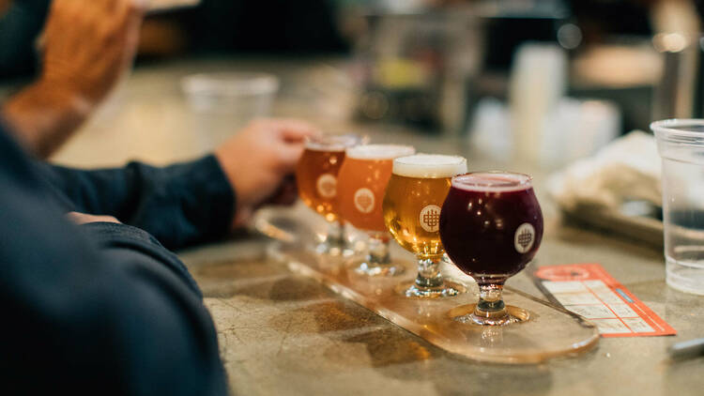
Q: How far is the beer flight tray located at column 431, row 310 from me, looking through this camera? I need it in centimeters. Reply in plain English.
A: Measured from the camera, the beer flight tray located at column 431, row 310 is 81.0 cm away.
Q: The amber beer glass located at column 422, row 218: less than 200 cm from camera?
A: Yes.
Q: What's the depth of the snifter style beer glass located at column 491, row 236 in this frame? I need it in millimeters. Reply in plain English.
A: Relative to the camera, the snifter style beer glass located at column 491, row 236 sits at a depth of 747 mm.
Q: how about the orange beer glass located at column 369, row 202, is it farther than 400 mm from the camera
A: Yes.
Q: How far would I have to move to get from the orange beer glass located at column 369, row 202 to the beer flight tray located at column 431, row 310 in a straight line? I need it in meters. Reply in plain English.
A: The 3D distance between the orange beer glass located at column 369, row 202 and the beer flight tray located at column 431, row 310 comes to 0.118 m.
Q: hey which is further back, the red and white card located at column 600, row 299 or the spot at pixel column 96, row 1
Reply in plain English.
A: Comparing the spot at pixel column 96, row 1 and the red and white card located at column 600, row 299, the more distant object is the spot at pixel column 96, row 1.
